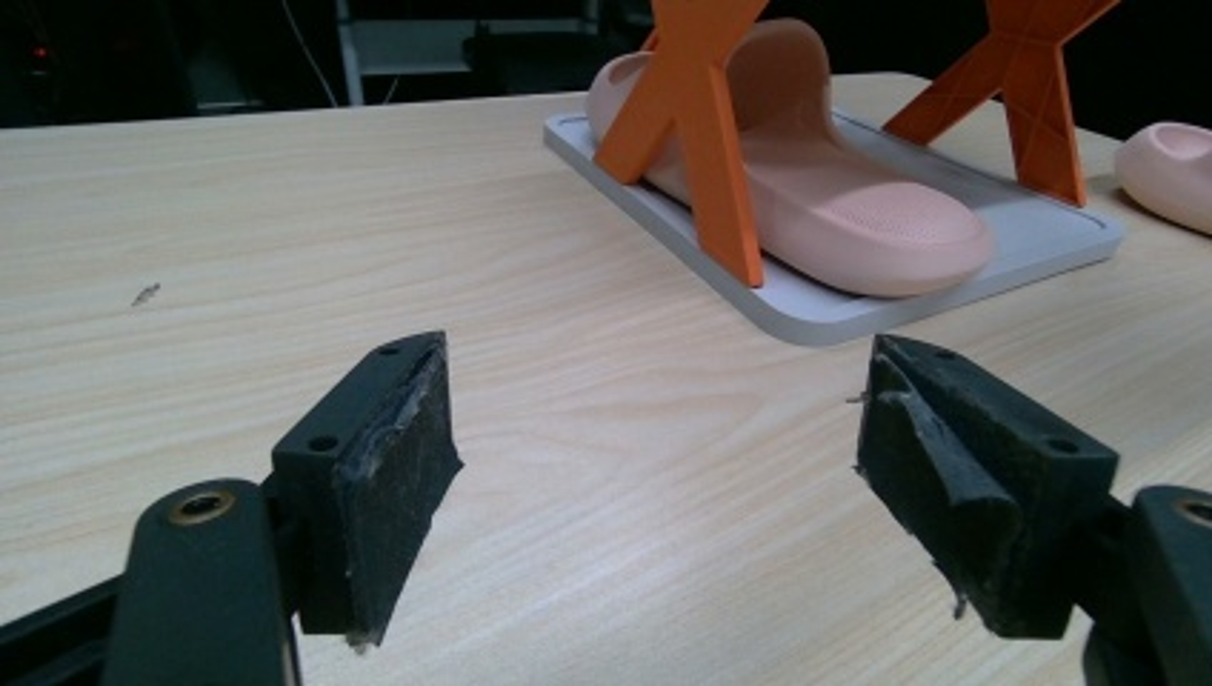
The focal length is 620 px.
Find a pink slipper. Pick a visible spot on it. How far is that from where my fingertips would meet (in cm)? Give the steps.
Where the fingertips would meet: at (659, 384), depth ≈ 11.4 cm
Pink slipper: at (1164, 158), depth ≈ 37.5 cm
Forward = object depth - fingertip depth = 37.5 - 11.4 = 26.1 cm
Right of the fingertips ≈ 33.0 cm
Down from the fingertips ≈ -12.0 cm
Total distance = √(forward² + right² + down²) = √(26.1² + 33.0² + (-12.0)²) = 43.8 cm
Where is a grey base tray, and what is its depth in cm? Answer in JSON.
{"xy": [1053, 235], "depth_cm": 32.2}
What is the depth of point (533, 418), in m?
0.203
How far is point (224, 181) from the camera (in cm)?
33.0
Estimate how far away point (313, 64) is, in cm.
181.8
